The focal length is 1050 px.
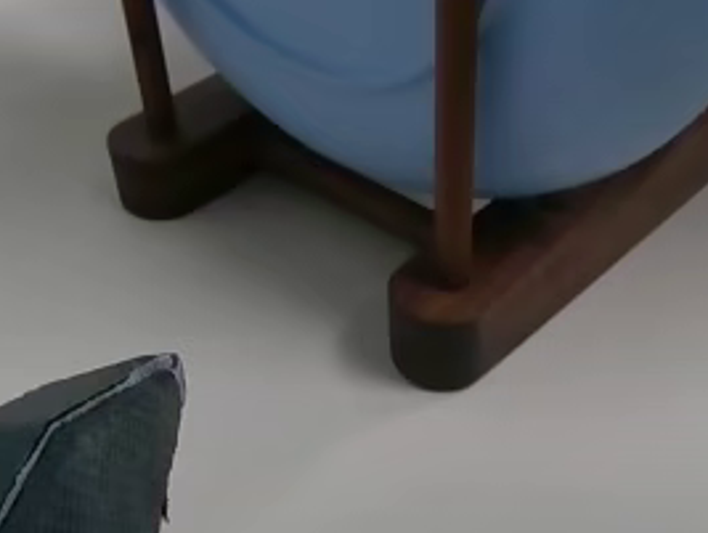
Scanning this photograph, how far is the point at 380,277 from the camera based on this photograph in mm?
245

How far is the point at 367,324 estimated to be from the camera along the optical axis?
232mm

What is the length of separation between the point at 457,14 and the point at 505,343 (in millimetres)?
75

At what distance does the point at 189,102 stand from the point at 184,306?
63mm

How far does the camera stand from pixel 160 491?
0.098m

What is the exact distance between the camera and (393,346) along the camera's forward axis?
217 mm

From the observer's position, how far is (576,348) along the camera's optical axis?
0.738 ft

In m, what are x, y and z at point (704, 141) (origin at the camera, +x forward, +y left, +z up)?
(0.259, -0.088, 0.032)

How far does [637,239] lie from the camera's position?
9.82 inches

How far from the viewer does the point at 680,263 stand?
0.805 feet

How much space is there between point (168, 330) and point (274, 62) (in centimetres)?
6.2

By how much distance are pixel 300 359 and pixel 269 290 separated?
0.080ft

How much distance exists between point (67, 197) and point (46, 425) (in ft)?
0.674

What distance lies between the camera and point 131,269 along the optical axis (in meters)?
0.249

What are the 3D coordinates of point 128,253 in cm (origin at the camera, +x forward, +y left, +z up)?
(25.4, 5.3, 0.3)

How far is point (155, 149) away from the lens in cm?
25.7

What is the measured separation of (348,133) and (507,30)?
5.6 centimetres

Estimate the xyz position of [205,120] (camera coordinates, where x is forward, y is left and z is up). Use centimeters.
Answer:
(26.6, 3.6, 3.6)
